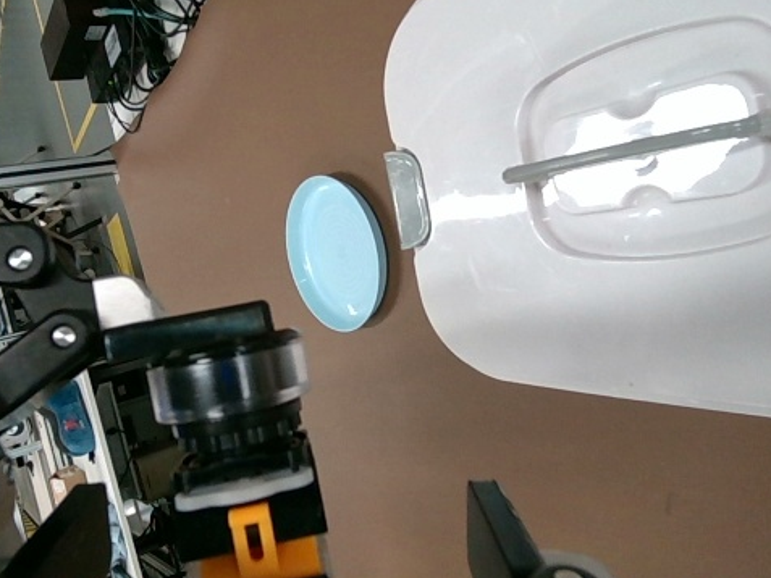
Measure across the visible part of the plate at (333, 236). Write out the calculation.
Real size: about 17.9 cm
Opposite edges: (321, 177), (352, 330)
Apparent size = sqrt((352 - 321)^2 + (330 - 177)^2) = 156 px
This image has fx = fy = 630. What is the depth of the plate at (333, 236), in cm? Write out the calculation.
Distance = focal length * real size / apparent size = 630 * 17.9 / 156 = 72.3 cm
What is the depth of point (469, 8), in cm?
33.6
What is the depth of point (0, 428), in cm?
15.2
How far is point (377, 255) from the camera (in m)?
0.660
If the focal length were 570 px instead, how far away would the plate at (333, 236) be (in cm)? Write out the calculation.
Distance = focal length * real size / apparent size = 570 * 17.9 / 156 = 65.4 cm
